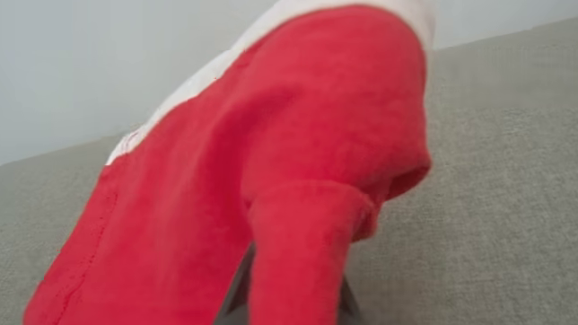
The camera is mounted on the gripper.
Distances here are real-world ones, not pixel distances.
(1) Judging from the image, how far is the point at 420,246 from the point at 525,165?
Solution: 6.5 centimetres.
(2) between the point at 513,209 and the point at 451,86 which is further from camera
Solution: The point at 451,86.
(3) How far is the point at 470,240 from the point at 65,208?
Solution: 25.3 centimetres.
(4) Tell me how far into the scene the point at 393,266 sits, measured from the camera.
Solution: 17.9 centimetres.
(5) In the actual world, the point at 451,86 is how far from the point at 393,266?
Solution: 14.7 centimetres.
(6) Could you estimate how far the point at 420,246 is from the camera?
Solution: 18.3 centimetres.
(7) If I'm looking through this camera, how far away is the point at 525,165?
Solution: 19.9 centimetres.
